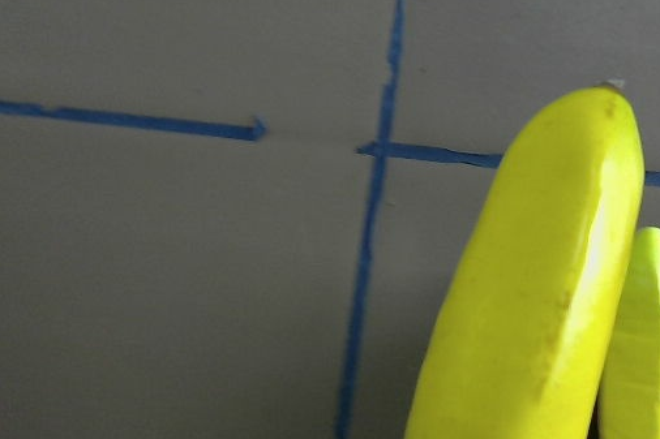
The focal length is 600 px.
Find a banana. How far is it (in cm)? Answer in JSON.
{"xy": [501, 409], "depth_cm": 13.4}
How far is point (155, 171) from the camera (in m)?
0.45
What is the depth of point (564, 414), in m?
0.14
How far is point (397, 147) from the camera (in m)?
0.42
